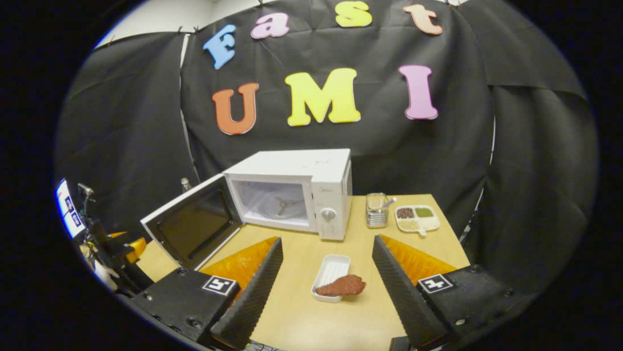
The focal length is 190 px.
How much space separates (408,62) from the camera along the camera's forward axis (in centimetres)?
62.3

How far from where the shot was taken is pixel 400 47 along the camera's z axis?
0.60 metres

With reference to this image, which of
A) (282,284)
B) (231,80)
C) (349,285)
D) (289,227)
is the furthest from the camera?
(231,80)

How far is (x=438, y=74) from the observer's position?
58.0cm

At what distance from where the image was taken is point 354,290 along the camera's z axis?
0.29m

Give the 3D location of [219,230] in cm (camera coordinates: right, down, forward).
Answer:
(-32.5, 22.0, 56.1)

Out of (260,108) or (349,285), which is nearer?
(349,285)

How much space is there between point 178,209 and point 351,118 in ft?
2.72

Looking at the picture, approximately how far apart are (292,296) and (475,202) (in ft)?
3.64

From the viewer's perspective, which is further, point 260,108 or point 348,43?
point 260,108

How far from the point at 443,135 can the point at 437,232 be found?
53.5 cm

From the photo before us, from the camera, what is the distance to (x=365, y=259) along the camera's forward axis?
0.46 metres

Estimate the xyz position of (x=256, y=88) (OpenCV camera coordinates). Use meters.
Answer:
(-0.306, -0.529, 0.862)

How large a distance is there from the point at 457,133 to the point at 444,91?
0.24m

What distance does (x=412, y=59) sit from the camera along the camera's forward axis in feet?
1.99

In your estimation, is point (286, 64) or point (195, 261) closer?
point (195, 261)

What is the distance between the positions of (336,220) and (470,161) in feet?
2.65

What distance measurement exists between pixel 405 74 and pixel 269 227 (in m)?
0.97

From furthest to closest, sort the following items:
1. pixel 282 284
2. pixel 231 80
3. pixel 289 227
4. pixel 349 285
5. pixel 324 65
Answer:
pixel 231 80 > pixel 324 65 > pixel 289 227 > pixel 282 284 > pixel 349 285

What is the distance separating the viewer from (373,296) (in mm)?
327

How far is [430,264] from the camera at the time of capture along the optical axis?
0.08 m

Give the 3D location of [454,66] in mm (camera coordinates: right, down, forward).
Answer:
(696, -601, 527)

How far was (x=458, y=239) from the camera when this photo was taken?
2.875 ft
